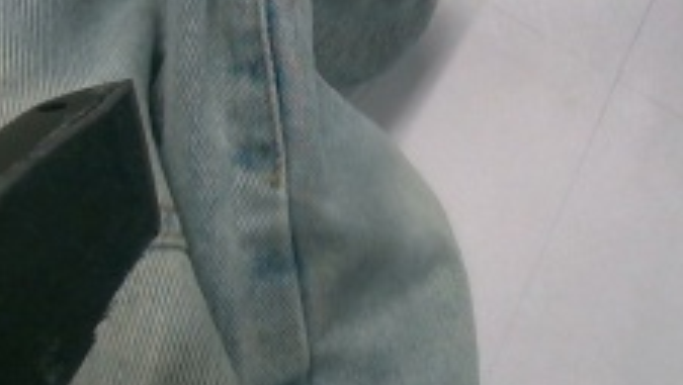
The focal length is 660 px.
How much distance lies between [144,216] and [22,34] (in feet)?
0.31

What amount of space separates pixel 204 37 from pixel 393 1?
0.10 metres

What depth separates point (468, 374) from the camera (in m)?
0.20

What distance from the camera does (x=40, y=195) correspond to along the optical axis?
7.1 centimetres

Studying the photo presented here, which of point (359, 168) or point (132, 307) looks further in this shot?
point (359, 168)

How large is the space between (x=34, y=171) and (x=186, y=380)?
0.237 feet

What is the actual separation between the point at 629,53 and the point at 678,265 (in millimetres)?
117

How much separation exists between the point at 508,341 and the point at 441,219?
0.166 ft

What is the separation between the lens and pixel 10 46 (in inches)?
6.25

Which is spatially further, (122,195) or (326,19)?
(326,19)

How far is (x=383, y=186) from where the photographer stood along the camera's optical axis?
0.18 m

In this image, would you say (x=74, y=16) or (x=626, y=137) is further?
(x=626, y=137)

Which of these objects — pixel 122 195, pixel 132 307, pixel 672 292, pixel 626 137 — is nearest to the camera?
pixel 122 195

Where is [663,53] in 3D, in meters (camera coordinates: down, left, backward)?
(-0.072, -0.165, -0.317)

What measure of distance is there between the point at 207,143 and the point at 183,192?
0.49 inches

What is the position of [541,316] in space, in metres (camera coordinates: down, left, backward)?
(0.045, -0.072, -0.231)

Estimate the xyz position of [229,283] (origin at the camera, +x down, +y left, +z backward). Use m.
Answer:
(0.021, 0.025, -0.157)

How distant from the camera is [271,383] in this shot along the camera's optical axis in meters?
0.16

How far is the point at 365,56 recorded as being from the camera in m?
0.24

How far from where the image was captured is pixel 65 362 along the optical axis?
76 mm

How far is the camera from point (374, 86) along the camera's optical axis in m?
0.27

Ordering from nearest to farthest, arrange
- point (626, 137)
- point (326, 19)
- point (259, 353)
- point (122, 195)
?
point (122, 195) < point (259, 353) < point (326, 19) < point (626, 137)

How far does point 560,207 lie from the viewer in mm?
257
